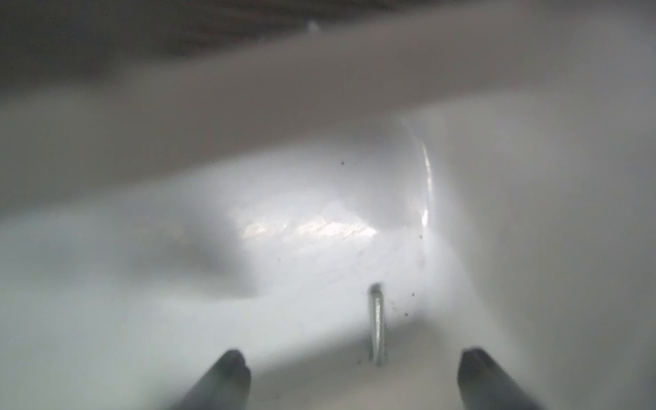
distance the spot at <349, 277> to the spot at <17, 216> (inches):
3.9
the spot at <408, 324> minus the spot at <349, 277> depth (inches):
0.9
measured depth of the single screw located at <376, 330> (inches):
5.3
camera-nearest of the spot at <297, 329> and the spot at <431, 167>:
spot at <431, 167>
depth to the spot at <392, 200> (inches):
4.1
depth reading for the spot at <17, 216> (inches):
3.2
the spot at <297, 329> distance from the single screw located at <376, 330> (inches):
1.5
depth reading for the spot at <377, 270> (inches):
4.6
